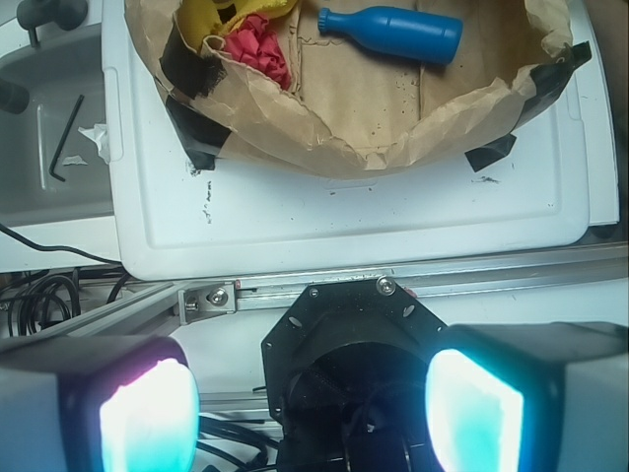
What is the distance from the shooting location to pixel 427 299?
0.281 meters

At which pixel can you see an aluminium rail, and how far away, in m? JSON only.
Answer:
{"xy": [472, 271], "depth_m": 0.281}

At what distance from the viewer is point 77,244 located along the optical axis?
1.004ft

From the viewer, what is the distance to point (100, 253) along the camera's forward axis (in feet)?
1.001

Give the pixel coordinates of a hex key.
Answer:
(64,137)

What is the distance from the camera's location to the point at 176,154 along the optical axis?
0.283 m

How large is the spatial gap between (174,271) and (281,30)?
0.742ft

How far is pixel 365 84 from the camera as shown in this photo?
0.893ft

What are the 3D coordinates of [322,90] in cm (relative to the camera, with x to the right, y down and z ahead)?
(0.7, -12.2, 27.2)

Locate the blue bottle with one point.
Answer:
[393, 33]

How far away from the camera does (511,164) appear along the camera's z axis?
276mm

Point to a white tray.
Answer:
(393,218)

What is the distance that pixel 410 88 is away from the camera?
271mm

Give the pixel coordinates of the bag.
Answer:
(324, 138)

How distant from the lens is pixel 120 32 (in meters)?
0.282

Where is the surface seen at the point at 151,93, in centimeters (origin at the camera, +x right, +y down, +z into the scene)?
(-14.9, -13.2, 28.6)

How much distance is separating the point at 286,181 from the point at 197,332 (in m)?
0.160
